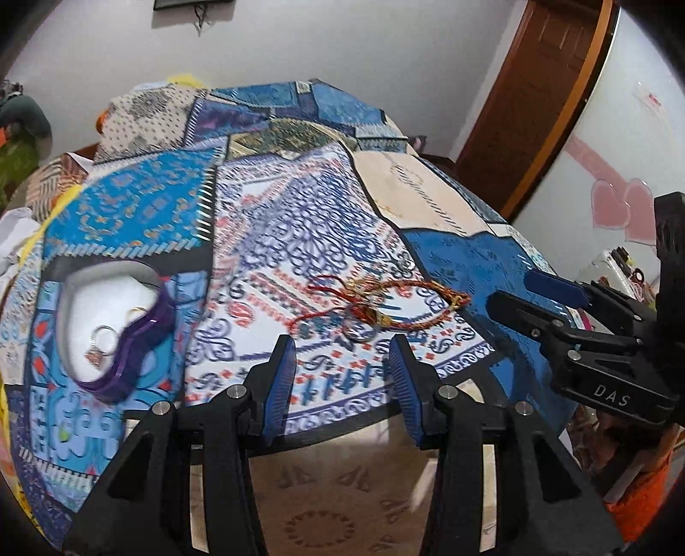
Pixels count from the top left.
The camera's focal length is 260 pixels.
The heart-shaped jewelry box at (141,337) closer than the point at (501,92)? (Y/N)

Y

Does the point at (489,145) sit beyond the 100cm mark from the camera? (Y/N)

Y

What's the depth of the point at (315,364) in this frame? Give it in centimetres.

13cm

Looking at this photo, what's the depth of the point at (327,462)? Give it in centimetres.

9cm

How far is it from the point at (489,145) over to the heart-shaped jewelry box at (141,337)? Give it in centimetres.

223cm

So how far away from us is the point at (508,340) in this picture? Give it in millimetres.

140mm

